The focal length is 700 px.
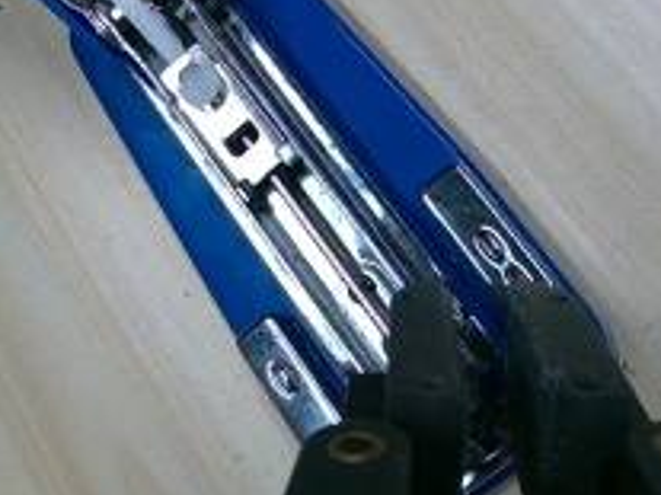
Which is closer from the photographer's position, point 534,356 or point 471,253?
point 534,356

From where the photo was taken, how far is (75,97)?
0.172 m

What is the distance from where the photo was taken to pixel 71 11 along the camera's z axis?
152 millimetres

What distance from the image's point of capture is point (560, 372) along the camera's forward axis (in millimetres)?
73

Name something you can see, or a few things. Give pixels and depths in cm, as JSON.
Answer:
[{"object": "staple rail", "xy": [340, 250], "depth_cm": 13.7}]

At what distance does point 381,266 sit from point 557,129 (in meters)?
0.045

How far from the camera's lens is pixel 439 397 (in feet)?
0.231

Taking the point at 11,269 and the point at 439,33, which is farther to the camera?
the point at 11,269

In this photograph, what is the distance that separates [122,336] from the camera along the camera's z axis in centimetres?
15.7

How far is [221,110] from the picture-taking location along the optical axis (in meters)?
0.147

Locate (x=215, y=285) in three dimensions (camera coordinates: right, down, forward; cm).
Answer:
(-2.3, 0.8, 14.8)

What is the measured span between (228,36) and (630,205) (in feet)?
0.287

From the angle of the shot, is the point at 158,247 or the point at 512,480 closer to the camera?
the point at 512,480

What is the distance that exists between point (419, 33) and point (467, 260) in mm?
55

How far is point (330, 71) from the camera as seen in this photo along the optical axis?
14.3 centimetres

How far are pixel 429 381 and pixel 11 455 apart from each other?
0.124m

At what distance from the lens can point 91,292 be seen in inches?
6.37

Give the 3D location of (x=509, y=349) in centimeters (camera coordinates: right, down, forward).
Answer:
(2.5, 1.4, 9.3)
